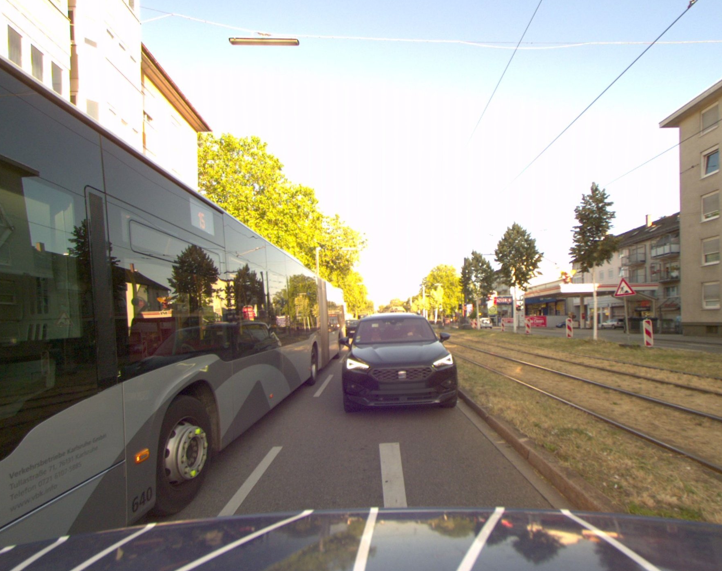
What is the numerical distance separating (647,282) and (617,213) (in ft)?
111

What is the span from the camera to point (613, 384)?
318 inches

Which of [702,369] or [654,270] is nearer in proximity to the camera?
[702,369]

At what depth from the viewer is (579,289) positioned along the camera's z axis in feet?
140

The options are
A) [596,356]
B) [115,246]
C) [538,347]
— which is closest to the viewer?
[115,246]

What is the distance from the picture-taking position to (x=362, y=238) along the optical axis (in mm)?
50951

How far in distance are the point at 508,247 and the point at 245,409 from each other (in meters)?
26.3

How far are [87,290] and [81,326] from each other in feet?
0.69

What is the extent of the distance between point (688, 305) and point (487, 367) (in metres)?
21.4

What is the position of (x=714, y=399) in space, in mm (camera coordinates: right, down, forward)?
(6460, 2084, 6321)

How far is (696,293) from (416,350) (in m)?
26.4

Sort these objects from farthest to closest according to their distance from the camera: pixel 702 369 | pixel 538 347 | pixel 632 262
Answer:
pixel 632 262 > pixel 538 347 > pixel 702 369

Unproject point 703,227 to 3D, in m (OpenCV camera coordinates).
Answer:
(21.33, -3.50, 22.63)

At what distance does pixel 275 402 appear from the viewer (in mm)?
5594

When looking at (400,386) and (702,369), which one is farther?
(702,369)

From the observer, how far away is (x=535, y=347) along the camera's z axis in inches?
692

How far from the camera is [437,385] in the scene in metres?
5.46

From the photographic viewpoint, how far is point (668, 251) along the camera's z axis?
42.6m

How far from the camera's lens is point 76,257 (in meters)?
2.17

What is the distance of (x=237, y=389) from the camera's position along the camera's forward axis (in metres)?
4.18

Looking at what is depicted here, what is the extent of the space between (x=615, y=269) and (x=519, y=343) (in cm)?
4606

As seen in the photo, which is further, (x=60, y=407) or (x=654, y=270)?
(x=654, y=270)

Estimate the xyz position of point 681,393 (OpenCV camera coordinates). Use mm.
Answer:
(6439, 2170, 6980)
